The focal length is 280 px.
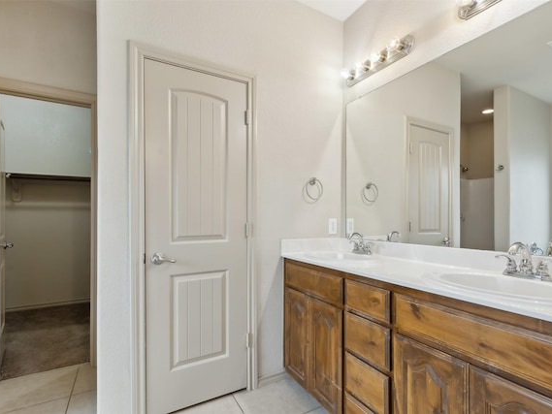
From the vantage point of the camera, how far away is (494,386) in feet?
2.66

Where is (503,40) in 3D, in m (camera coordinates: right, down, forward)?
(1.09, -0.80, 1.31)

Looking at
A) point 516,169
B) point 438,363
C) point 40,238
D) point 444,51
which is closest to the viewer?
point 438,363

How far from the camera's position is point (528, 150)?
1.26 m

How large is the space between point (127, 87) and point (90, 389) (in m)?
1.94

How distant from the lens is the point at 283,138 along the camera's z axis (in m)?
2.02

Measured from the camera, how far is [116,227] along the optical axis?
1.54 metres

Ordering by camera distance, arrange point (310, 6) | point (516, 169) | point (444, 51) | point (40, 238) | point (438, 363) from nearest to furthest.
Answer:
point (438, 363) < point (516, 169) < point (444, 51) < point (310, 6) < point (40, 238)

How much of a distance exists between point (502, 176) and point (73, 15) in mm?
2947

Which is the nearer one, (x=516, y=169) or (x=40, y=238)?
(x=516, y=169)

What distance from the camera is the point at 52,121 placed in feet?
11.0

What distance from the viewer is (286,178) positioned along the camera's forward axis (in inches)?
79.8

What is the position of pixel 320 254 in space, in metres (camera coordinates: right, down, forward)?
(0.32, 0.34, 2.00)

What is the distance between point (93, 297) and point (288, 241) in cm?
150

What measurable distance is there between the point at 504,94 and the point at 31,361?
11.8ft

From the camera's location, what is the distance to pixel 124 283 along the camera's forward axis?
61.4 inches

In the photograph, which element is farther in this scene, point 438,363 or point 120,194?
point 120,194

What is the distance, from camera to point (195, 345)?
5.64 ft

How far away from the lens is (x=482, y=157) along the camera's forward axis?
1407 millimetres

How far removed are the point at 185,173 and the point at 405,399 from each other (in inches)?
61.3

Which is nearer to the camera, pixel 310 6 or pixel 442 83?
pixel 442 83

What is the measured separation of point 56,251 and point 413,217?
401 centimetres

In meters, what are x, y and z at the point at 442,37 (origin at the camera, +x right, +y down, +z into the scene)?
(0.94, -0.96, 1.55)
